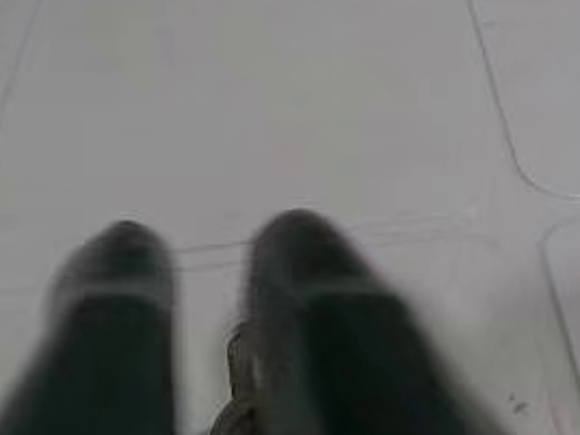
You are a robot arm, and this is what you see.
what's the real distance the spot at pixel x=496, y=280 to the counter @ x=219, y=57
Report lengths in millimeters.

It comes to 86mm.

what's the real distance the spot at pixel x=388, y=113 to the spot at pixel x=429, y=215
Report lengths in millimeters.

It comes to 31mm.

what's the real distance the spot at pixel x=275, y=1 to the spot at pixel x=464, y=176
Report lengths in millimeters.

It comes to 77mm.

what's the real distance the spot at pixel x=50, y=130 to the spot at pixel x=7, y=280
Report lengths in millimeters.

It comes to 44mm.

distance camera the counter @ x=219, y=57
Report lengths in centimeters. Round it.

About 20cm from the camera.

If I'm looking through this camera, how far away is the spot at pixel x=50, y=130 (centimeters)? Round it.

Its depth is about 18cm.

